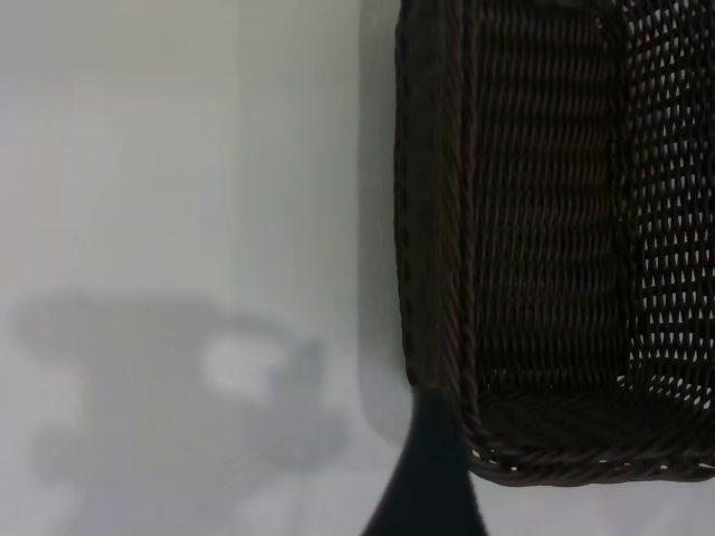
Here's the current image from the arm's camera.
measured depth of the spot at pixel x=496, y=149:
39.5 centimetres
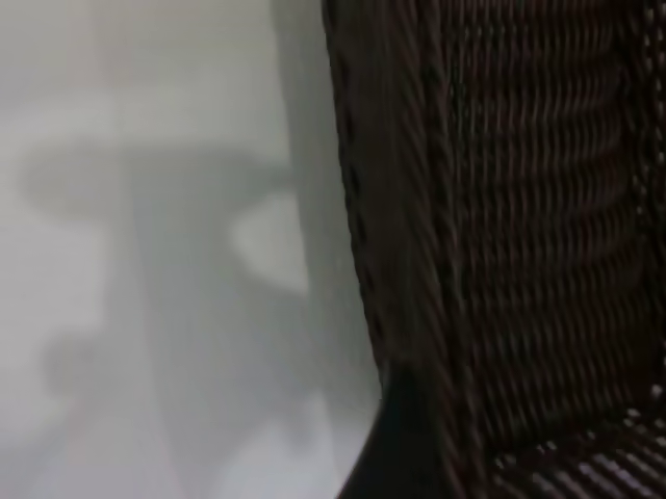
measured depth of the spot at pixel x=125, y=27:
26.2 centimetres
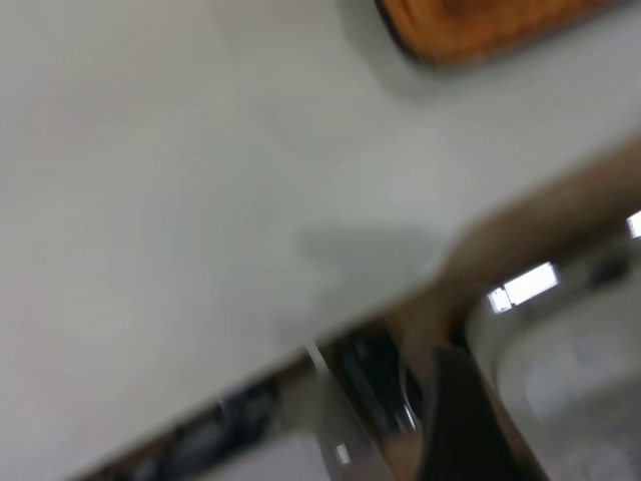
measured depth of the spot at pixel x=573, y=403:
76.4 centimetres
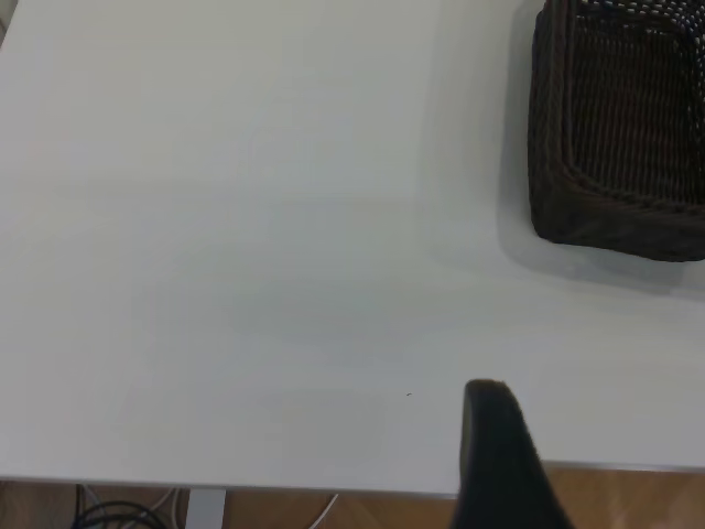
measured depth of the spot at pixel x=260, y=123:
57.4 centimetres
